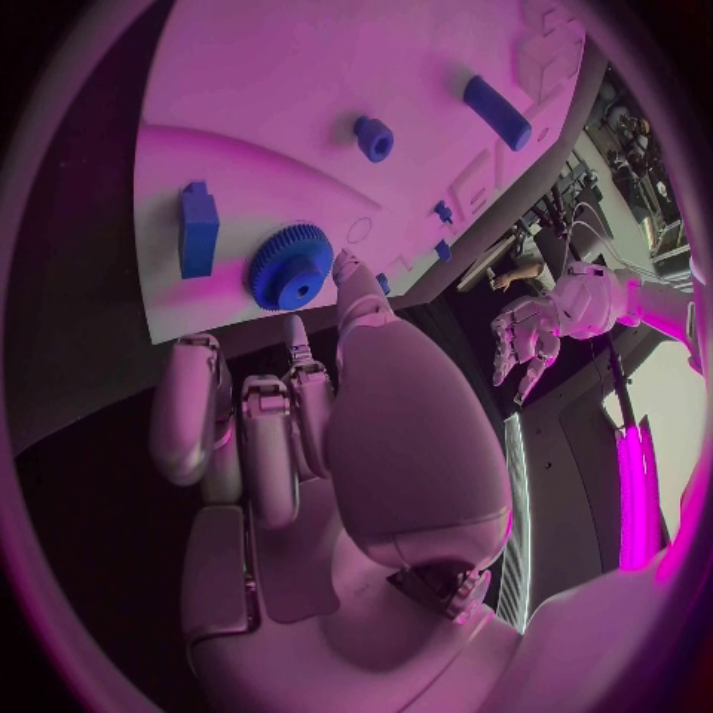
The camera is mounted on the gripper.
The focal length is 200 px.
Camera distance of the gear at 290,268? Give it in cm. 11.3 cm
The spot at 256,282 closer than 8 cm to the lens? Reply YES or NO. NO
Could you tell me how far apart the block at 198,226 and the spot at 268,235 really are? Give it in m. 0.057 m
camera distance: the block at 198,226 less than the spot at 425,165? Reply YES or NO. YES
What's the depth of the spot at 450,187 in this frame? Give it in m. 0.162 m
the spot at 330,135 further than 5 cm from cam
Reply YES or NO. YES
